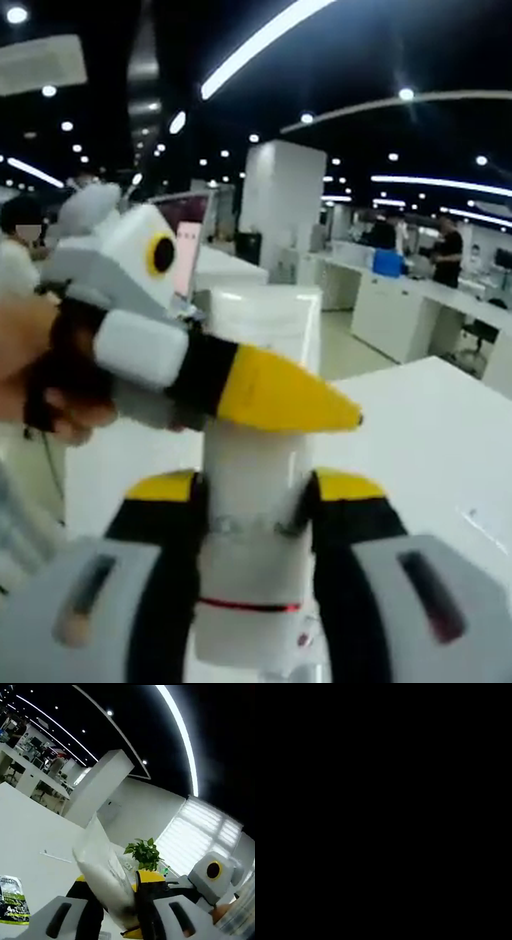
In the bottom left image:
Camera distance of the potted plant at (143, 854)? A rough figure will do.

About 38 inches from the camera.

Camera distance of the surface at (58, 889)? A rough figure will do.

About 11 inches from the camera.

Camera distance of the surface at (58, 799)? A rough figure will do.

About 117 inches from the camera.

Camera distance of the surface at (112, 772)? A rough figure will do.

About 106 inches from the camera.

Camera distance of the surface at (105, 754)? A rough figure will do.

About 114 inches from the camera.

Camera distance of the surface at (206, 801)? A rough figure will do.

About 88 inches from the camera.

